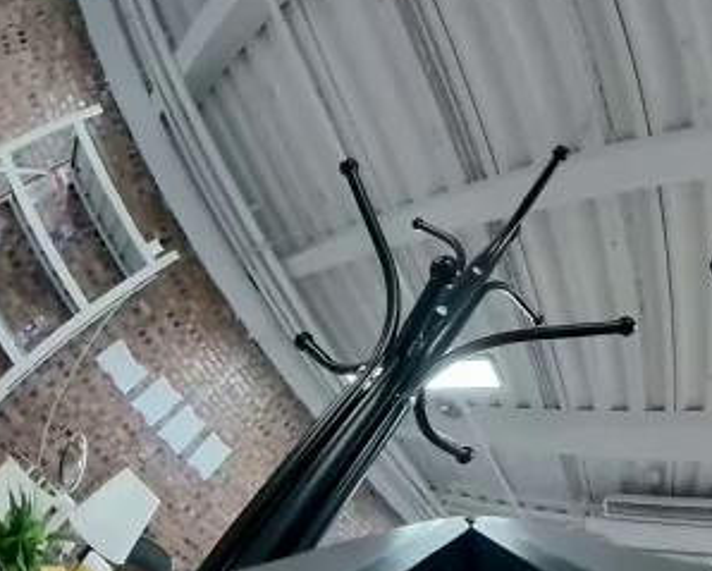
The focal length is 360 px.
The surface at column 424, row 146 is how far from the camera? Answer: 6.5 ft
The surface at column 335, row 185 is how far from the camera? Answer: 8.3 ft
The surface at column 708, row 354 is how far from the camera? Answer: 4.4 ft
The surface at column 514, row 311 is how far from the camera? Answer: 6.9 ft
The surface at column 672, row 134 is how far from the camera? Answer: 3.5 ft
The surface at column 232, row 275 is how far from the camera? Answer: 9.9 ft
